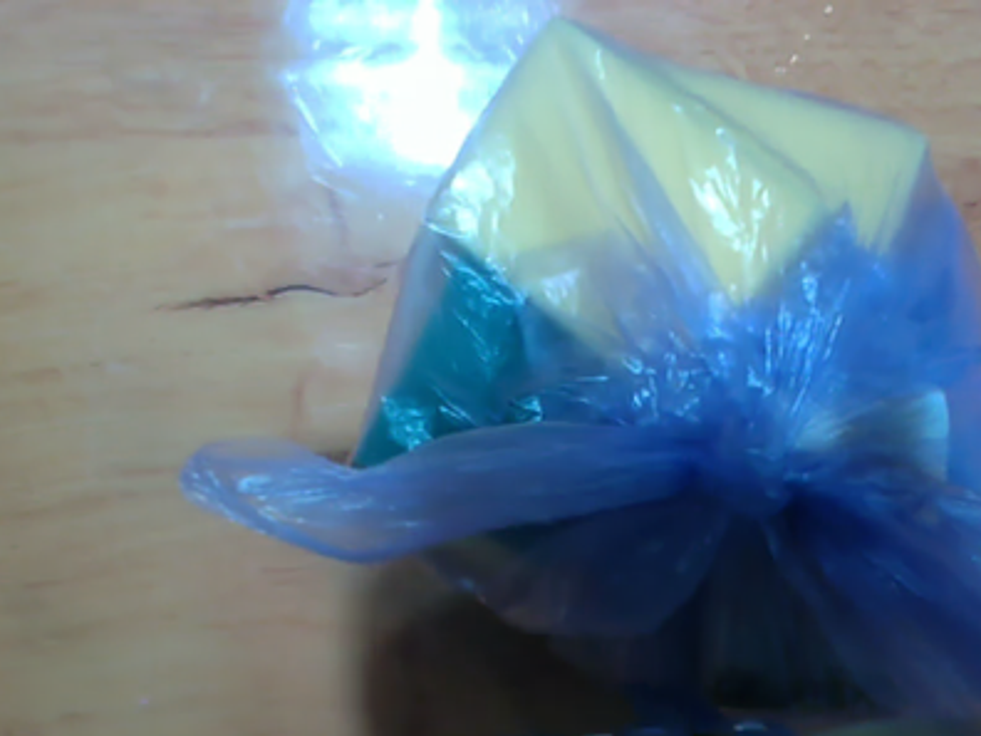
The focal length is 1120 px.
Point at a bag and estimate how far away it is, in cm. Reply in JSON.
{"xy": [694, 449], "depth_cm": 31.1}
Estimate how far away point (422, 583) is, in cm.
43.2
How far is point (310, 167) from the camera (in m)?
0.40
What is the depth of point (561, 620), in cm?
33.3
